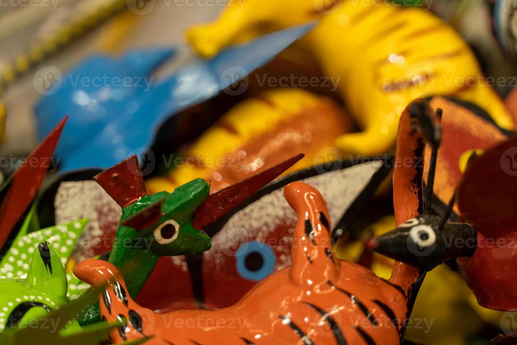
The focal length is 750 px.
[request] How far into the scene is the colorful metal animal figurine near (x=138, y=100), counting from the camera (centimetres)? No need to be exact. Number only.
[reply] 26
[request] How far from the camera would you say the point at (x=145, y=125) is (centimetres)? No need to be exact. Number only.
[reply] 25
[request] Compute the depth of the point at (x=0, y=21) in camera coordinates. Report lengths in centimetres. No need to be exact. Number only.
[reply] 33
